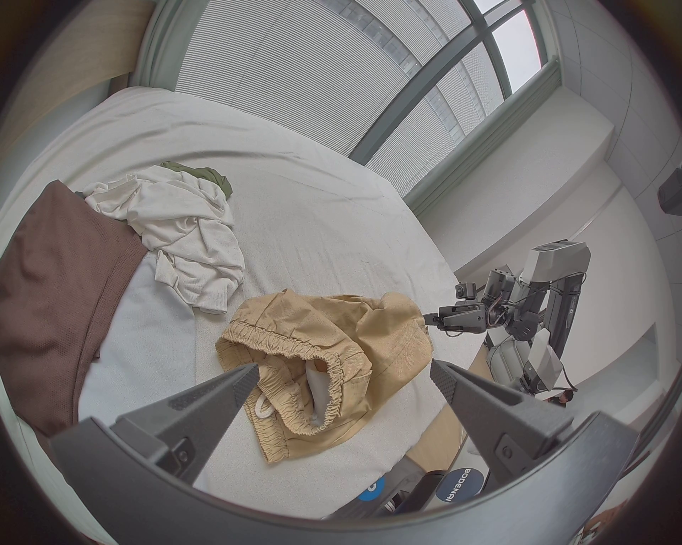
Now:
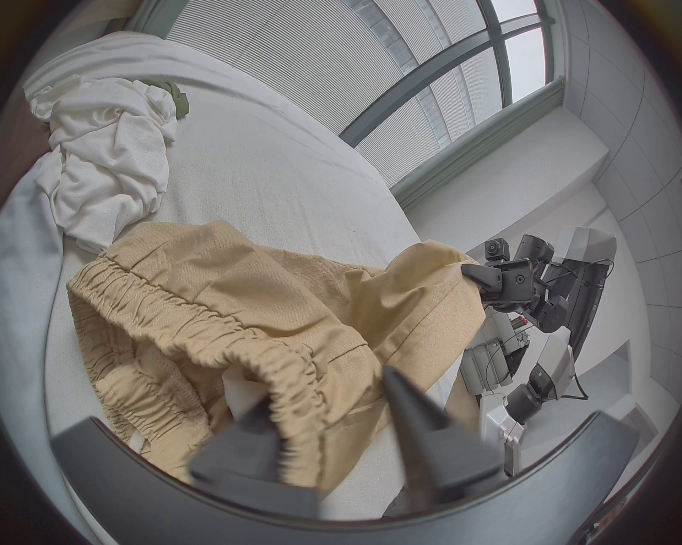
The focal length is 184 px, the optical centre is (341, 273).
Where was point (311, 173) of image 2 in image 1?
[330, 218]
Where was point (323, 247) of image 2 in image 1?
[344, 282]
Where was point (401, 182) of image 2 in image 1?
[419, 186]
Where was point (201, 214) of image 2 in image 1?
[267, 278]
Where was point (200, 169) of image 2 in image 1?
[257, 243]
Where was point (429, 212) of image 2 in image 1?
[447, 214]
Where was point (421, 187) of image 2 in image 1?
[435, 190]
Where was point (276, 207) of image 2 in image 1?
[310, 259]
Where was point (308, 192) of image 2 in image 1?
[330, 238]
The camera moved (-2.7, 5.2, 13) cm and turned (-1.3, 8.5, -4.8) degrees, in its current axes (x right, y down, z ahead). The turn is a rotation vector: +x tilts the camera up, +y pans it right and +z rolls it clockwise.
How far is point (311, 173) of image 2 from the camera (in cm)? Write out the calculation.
In image 1: (330, 218)
Lens distortion: too large to triangulate
Depth by eye ≈ 39.7 cm
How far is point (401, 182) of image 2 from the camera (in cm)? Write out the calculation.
In image 1: (419, 186)
Lens distortion: too large to triangulate
Depth by eye ≈ 163.8 cm
